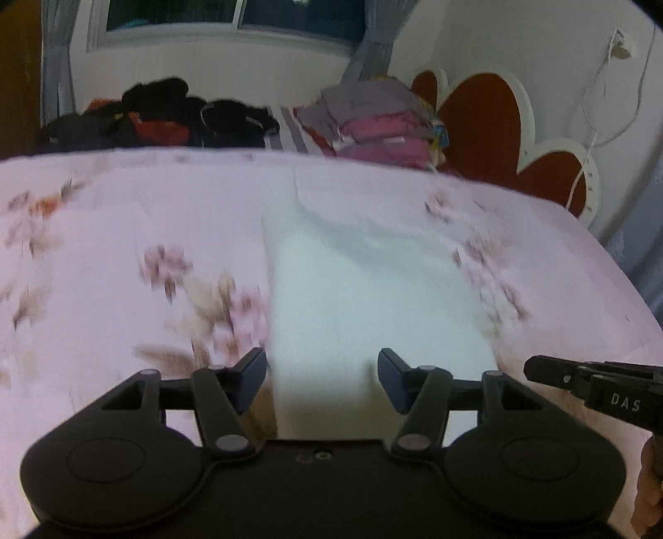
How far off is pixel (111,240) from whoever took this picture?

0.253 m

How far back from the lens is the scalloped red headboard at pixel (485,120)?

1.154 m

Distance of the pink floral bedspread at pixel (104,257) from camera < 0.47 m? Yes or no?

yes

Does the camera see pixel (222,173) at a greater distance than pixel (459,108)? Yes or no?

no

Would you say pixel (342,500) lies more than 0.09 m from where the camera is? Yes or no?

no

Has pixel (424,105) got more than 3 m of space between it and the camera? Yes or no?

no

From where this photo was taken, how far away is pixel (154,166)?

0.361 m

please estimate depth for pixel (162,61)

1.221 m

